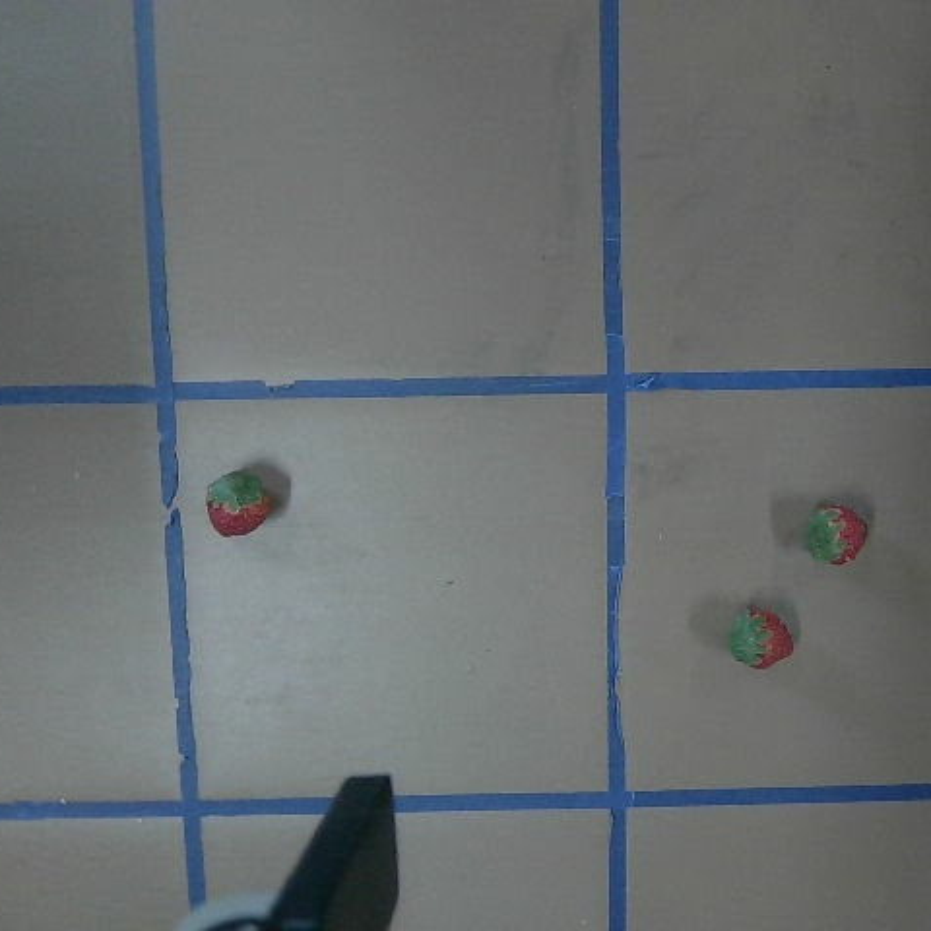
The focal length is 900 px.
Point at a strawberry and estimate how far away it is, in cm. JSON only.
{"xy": [239, 505], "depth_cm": 46.7}
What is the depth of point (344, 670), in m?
0.51
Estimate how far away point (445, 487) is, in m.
0.50
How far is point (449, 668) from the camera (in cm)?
51.0
